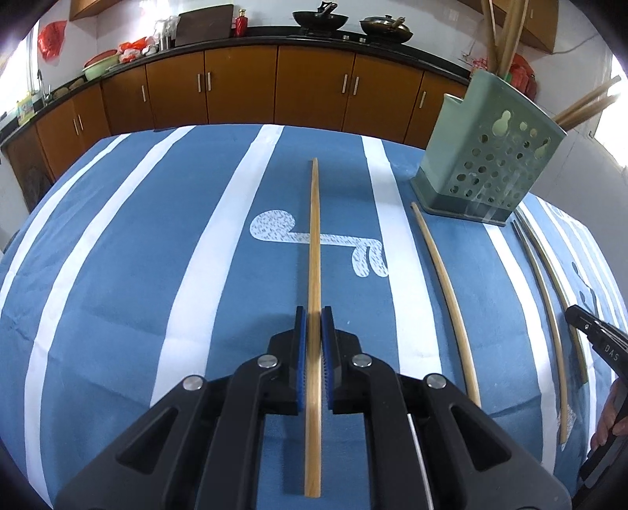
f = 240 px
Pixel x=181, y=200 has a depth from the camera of 7.2in.
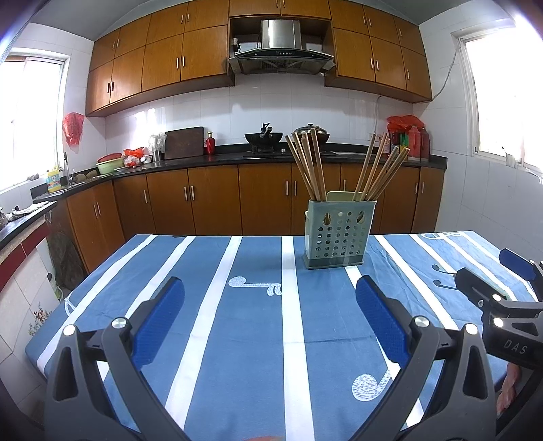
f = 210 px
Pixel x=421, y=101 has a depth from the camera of 62.0in.
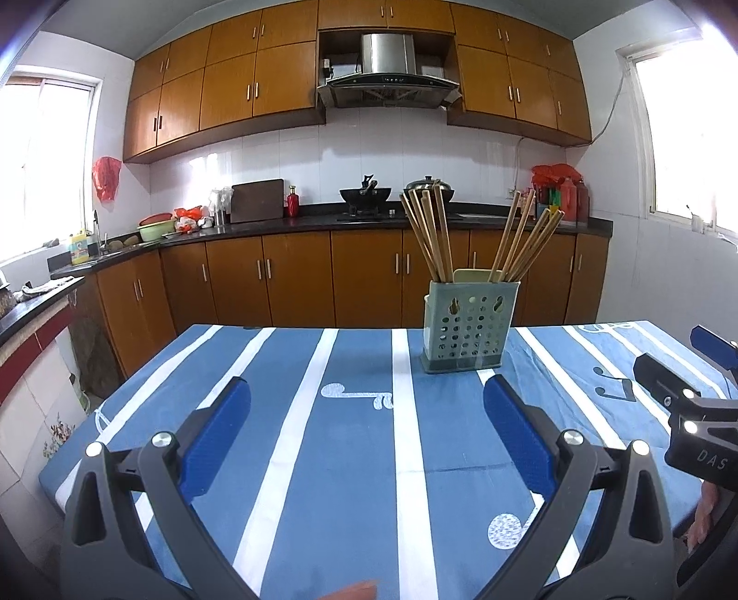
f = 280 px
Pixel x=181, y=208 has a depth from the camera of 72.1in.
